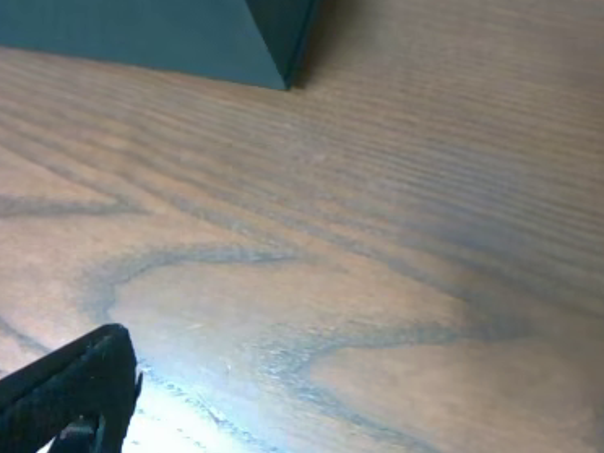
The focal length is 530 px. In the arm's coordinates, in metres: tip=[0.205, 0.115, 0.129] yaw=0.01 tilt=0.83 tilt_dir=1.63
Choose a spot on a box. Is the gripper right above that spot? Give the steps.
Box: pixel (112, 4)
Spot straight below the gripper: (399, 382)
Offset right in the picture ~ -0.121 m
Offset up in the picture ~ 0.147 m
Picture right, in the arm's axes = (cos(yaw), sin(yaw)) = (cos(0.01), sin(0.01)) = (1.000, 0.010)
Picture up, in the arm's axes = (-sin(yaw), cos(yaw)) = (-0.010, 1.000)
Move = offset right * picture right + offset up * picture up = -0.121 * (1.000, 0.010) + 0.147 * (-0.010, 1.000) = (-0.122, 0.146) m
Target = tip + move = (0.205, 0.115) + (-0.122, 0.146) = (0.083, 0.261) m
Distance to move = sqrt((-0.122)**2 + 0.146**2) = 0.190 m
Lined up (within 0.02 m)? 0.190 >= 0.02, so no
